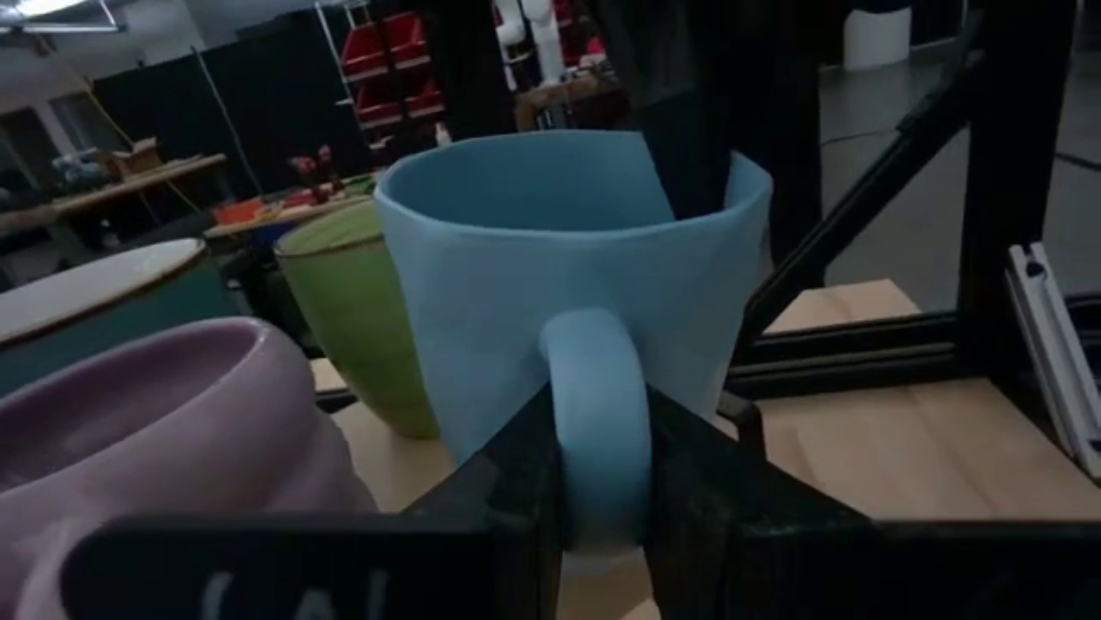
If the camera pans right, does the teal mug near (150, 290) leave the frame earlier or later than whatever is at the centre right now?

earlier

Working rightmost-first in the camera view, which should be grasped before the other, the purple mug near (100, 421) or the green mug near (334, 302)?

the green mug

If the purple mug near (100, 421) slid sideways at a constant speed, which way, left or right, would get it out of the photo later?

right

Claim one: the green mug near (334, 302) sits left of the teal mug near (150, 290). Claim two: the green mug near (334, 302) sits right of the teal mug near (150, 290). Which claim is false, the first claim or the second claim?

the first claim

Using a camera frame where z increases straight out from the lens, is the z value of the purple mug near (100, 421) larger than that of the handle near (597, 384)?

yes

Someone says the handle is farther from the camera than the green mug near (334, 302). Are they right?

no

